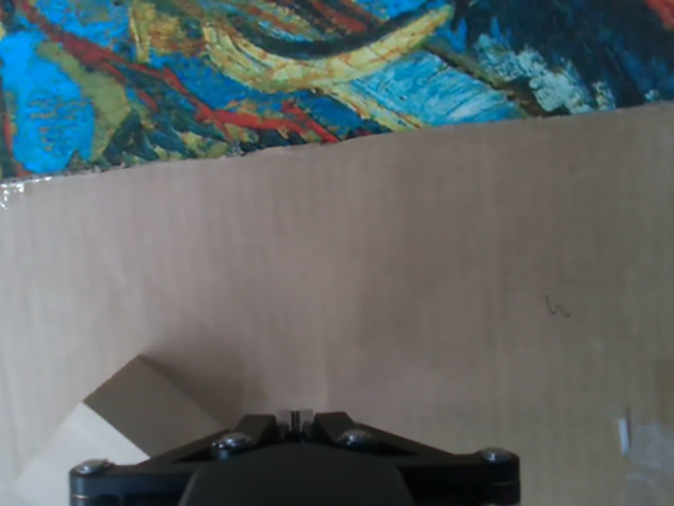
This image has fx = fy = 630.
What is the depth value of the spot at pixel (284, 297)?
~27.7 cm
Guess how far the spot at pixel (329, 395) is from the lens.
~28.1 cm
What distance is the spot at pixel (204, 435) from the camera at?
~26.5 cm
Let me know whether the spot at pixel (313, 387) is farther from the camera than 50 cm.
nope
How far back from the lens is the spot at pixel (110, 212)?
~27.6 cm
